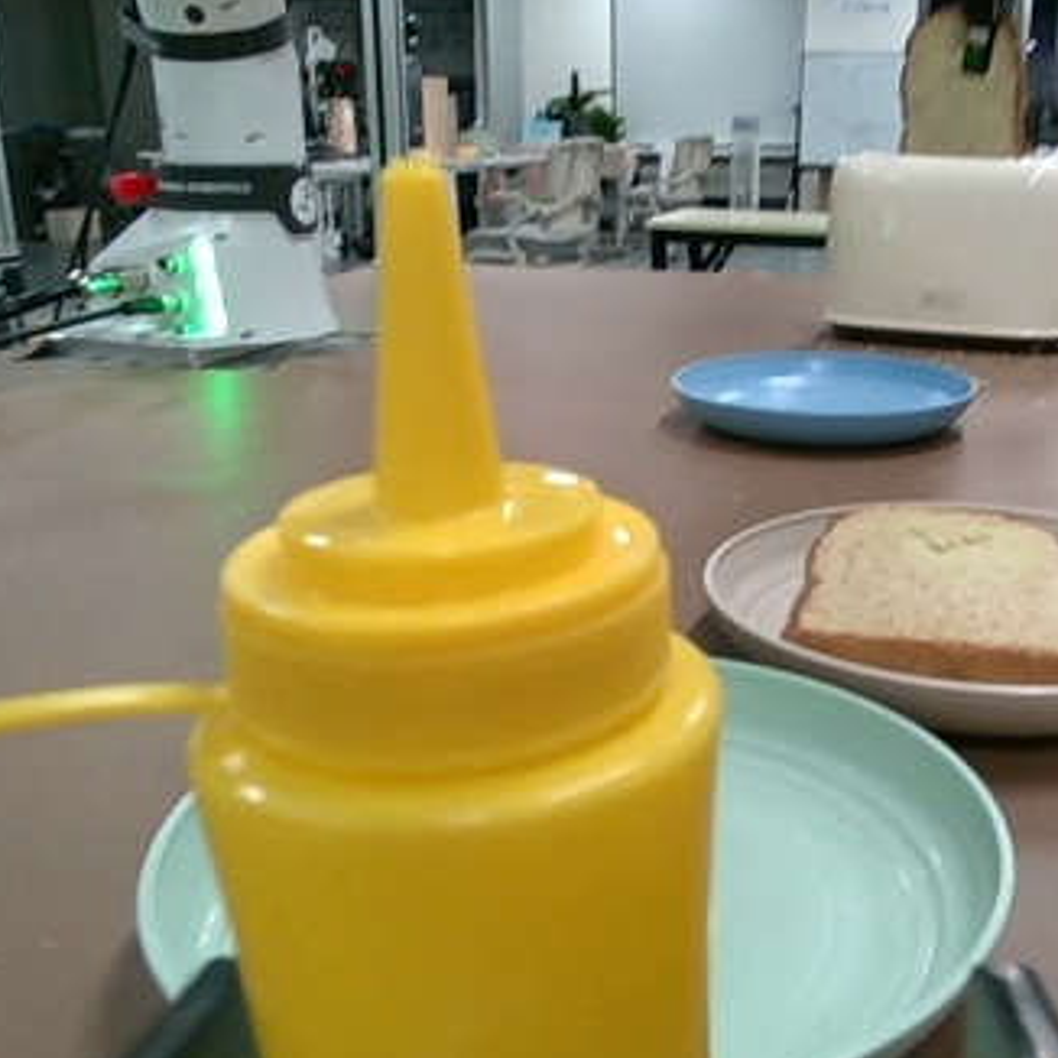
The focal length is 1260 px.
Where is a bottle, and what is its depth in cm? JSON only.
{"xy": [452, 767], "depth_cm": 9.1}
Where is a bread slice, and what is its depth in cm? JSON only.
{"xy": [913, 589], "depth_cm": 46.6}
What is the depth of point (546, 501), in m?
0.103
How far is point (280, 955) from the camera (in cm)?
9.9
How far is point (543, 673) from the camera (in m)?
0.092
